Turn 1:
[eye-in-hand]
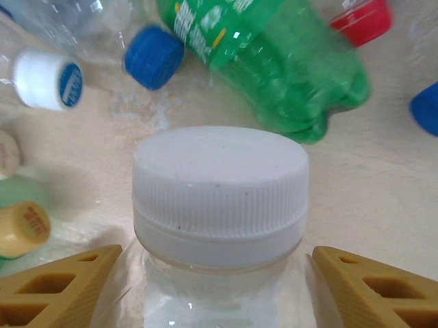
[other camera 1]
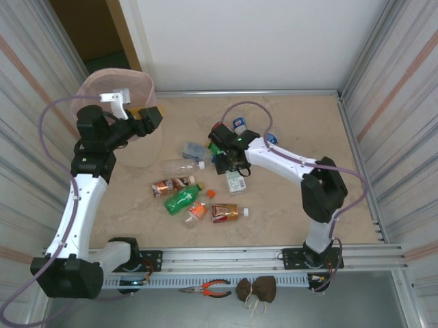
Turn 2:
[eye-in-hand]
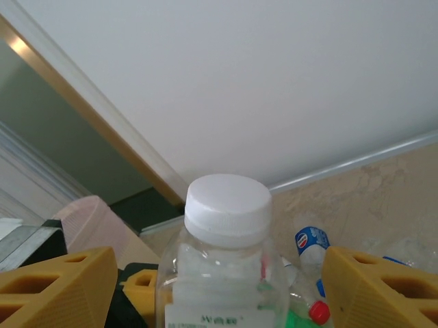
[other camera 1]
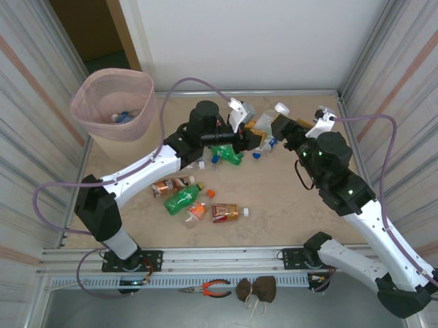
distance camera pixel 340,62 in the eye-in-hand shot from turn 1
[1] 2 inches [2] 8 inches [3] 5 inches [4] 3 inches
[3]
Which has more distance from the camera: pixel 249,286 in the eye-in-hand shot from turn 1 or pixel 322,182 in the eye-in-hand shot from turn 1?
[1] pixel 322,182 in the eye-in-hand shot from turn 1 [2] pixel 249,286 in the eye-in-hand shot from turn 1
[1]
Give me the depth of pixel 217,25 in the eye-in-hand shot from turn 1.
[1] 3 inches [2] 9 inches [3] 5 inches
[3]
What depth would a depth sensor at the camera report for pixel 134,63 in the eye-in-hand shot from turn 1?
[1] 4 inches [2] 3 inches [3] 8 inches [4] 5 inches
[4]
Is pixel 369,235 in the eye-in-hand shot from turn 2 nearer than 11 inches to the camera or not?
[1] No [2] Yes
[1]
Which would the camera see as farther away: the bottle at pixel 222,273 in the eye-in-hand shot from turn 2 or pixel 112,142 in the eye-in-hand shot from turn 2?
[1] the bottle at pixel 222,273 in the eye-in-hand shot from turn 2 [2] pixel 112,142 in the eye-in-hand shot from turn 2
[2]
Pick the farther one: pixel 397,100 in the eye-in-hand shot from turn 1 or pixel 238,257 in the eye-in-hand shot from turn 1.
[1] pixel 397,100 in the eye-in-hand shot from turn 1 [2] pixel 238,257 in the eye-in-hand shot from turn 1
[1]
